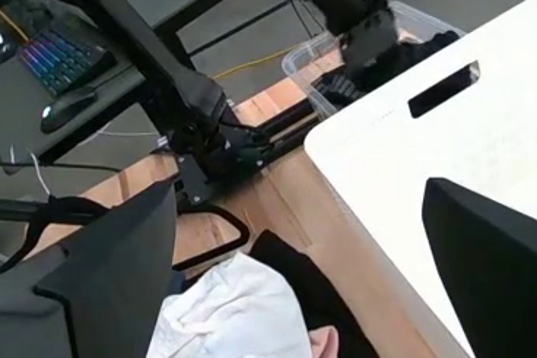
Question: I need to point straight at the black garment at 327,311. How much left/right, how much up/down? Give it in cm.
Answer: You point straight at the black garment at 327,311 after moving 5.4 cm to the right and 30.8 cm down.

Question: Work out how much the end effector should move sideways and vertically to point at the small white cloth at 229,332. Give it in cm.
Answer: The horizontal and vertical correction to target the small white cloth is 4.8 cm to the left and 33.3 cm down.

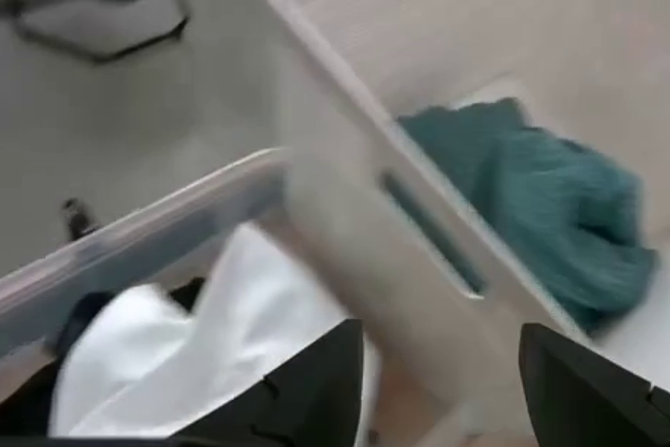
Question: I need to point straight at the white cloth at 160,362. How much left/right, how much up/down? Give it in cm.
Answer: You point straight at the white cloth at 160,362 after moving 11.6 cm to the left and 5.4 cm down.

